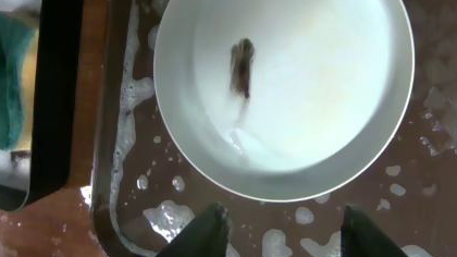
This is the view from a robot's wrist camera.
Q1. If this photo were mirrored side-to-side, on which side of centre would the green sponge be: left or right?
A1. Right

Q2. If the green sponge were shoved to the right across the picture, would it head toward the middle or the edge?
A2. The middle

